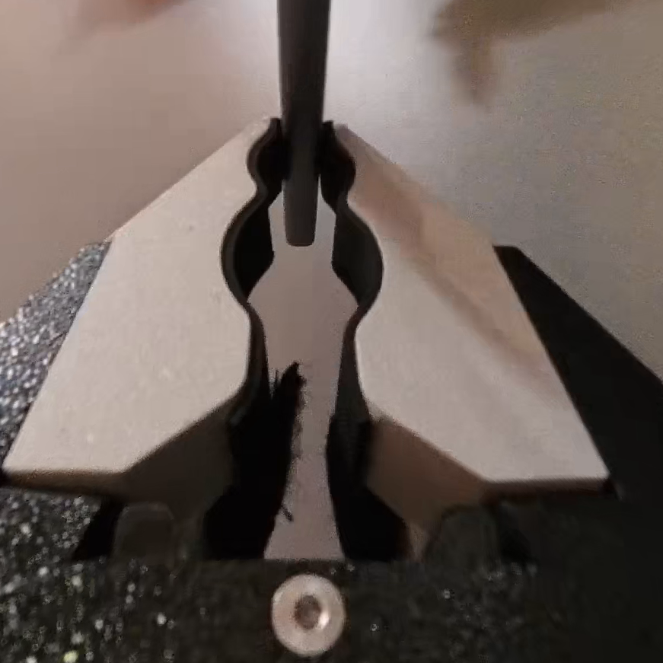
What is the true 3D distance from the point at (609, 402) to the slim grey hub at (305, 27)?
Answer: About 7.0 centimeters.
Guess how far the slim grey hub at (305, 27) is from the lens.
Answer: About 9.3 centimeters.
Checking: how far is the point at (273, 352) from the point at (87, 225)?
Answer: About 12.1 centimeters.
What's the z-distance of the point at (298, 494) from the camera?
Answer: About 16.6 centimeters.
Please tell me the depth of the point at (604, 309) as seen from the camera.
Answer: About 14.4 centimeters.
